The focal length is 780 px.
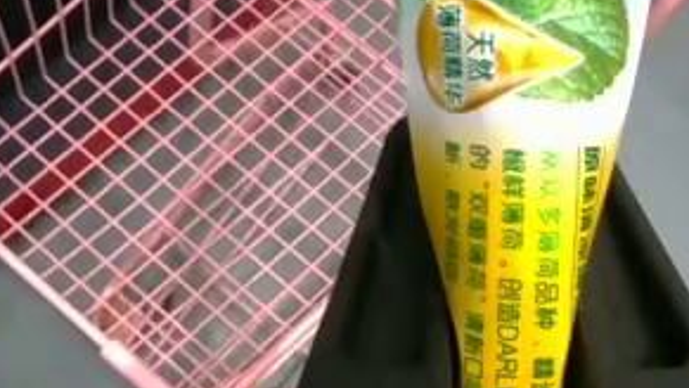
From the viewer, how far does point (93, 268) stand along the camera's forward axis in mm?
1218

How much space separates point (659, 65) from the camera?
4.521ft

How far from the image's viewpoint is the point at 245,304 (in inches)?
48.02

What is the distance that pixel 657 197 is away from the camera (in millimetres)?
1313

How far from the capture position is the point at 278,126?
1.287 m

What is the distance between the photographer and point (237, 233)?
1.267m

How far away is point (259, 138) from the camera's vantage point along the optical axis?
4.302 feet

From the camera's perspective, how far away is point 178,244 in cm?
124.4

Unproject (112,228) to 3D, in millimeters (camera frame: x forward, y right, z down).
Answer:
(1244, -359, 53)

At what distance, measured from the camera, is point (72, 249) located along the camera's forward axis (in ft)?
4.025
